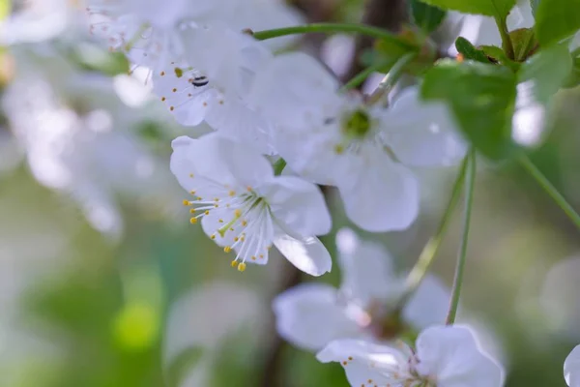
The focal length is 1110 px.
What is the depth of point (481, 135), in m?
0.156
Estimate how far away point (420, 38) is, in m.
0.214
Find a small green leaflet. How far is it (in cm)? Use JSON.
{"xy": [477, 102], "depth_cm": 16.0}
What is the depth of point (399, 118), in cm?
18.3
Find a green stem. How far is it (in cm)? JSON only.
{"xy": [465, 237], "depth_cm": 19.2}
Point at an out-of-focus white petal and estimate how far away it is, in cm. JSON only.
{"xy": [294, 90], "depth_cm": 17.5}
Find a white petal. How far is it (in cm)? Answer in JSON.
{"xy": [218, 161], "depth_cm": 18.6}
